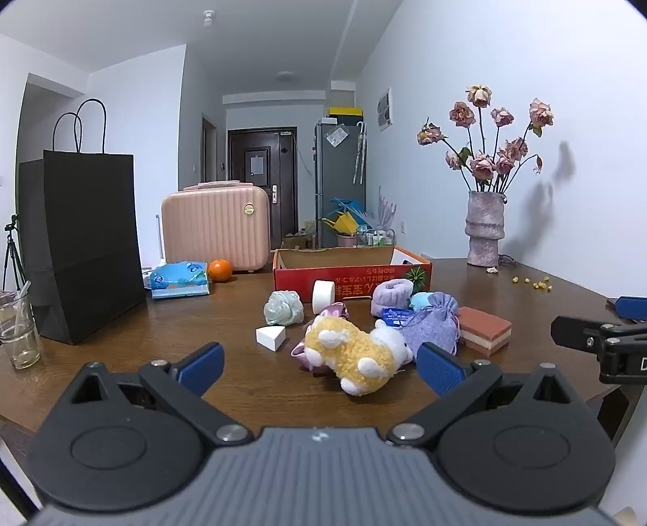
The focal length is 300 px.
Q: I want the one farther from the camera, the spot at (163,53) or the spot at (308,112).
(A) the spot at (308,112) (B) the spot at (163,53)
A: A
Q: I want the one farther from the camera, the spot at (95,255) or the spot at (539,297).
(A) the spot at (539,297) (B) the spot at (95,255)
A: A
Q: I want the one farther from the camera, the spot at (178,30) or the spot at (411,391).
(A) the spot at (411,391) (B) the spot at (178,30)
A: B
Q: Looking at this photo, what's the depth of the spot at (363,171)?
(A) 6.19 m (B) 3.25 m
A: B
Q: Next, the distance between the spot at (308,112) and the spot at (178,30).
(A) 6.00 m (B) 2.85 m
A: B
